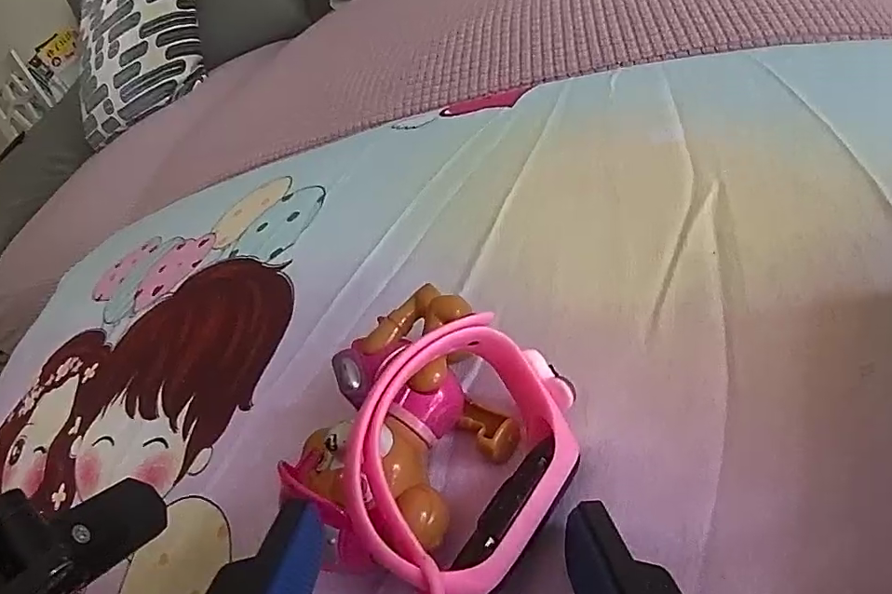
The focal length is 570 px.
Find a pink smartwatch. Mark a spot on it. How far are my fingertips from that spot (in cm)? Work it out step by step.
Where the fingertips would meet: at (442, 519), depth ~ 12.9 cm
Pink smartwatch: at (510, 486), depth ~ 12.6 cm
Forward = object depth - fingertip depth = 12.6 - 12.9 = -0.3 cm
Right of the fingertips ~ 1.5 cm
Down from the fingertips ~ -0.8 cm
Straight-line distance = sqrt(forward**2 + right**2 + down**2) = sqrt((-0.3)**2 + 1.5**2 + (-0.8)**2) = 1.7 cm
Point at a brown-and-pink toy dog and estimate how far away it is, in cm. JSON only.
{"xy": [399, 438], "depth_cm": 13.4}
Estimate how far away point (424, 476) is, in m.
0.134
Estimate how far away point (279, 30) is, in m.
0.873
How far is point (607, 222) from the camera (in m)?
0.176
